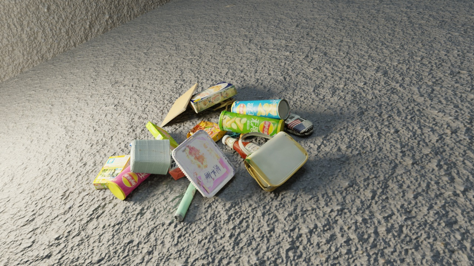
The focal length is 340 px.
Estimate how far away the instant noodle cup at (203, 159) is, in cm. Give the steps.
Edge pixels: (185, 140), (222, 187)
Actual size across the line of sight ≈ 17.8 cm
Size in pixels = √((222 − 185)² + (187 − 140)²) = 60 px
Distance from the camera = focal length × actual size ÷ size in pixels = 340 × 17.8 ÷ 60 = 100.9 cm
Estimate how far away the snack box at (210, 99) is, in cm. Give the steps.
Edge pixels: (190, 105), (234, 85)
Actual size across the line of sight ≈ 19.6 cm
Size in pixels = √((234 − 190)² + (105 − 85)²) = 48 px
Distance from the camera = focal length × actual size ÷ size in pixels = 340 × 19.6 ÷ 48 = 138.8 cm
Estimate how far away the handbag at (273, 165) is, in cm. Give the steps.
Edge pixels: (243, 134), (284, 182)
Actual size across the line of sight ≈ 18.2 cm
Size in pixels = √((284 − 243)² + (182 − 134)²) = 63 px
Distance from the camera = focal length × actual size ÷ size in pixels = 340 × 18.2 ÷ 63 = 98.2 cm
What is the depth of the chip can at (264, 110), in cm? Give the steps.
Edge pixels: (232, 104), (289, 110)
Actual size across the line of sight ≈ 20.5 cm
Size in pixels = √((289 − 232)² + (110 − 104)²) = 57 px
Distance from the camera = focal length × actual size ÷ size in pixels = 340 × 20.5 ÷ 57 = 122.3 cm
